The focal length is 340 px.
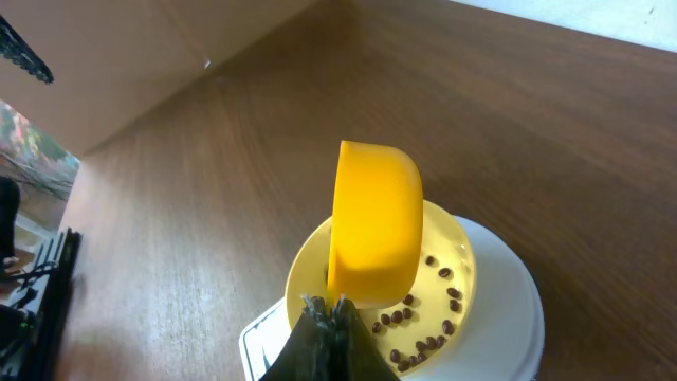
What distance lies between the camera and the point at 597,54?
36.2cm

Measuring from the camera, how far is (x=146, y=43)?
2.507 ft

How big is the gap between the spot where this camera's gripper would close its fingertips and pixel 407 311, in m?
0.146

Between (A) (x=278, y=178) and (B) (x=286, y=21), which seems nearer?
(A) (x=278, y=178)

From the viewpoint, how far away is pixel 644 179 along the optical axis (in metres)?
0.261

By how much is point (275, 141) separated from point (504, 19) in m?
0.363

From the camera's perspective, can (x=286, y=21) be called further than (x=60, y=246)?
Yes

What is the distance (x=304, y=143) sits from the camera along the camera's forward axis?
0.477 meters

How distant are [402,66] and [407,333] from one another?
1.300 ft

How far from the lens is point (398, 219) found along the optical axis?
11.0 centimetres

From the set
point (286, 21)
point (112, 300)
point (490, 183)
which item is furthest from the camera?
point (286, 21)

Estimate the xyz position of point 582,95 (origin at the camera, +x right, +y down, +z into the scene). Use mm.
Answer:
(243, -93, 335)

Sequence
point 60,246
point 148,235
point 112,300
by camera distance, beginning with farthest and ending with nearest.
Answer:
1. point 60,246
2. point 148,235
3. point 112,300

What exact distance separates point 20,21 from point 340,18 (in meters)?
0.629

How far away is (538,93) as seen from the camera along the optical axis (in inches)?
14.20

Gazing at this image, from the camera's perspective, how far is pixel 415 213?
0.371ft

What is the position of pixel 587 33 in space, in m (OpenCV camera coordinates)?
(0.286, -0.178, 0.387)

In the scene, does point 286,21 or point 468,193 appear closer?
point 468,193

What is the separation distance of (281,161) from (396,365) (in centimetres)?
32.1

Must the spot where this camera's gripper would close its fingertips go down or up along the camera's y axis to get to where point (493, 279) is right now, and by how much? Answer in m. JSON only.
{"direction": "down", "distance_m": 0.023}

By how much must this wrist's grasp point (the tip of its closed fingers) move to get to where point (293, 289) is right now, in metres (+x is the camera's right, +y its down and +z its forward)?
(-0.028, 0.031, 0.134)

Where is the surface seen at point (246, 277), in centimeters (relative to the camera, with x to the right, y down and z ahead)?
(-9.4, 9.3, 36.2)

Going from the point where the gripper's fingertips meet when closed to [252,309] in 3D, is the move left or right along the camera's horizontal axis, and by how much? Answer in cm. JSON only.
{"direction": "left", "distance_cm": 8.1}

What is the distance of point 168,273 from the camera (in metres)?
0.418

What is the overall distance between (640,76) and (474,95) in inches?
5.83

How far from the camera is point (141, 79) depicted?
0.796 metres

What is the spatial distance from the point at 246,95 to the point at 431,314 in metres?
0.560
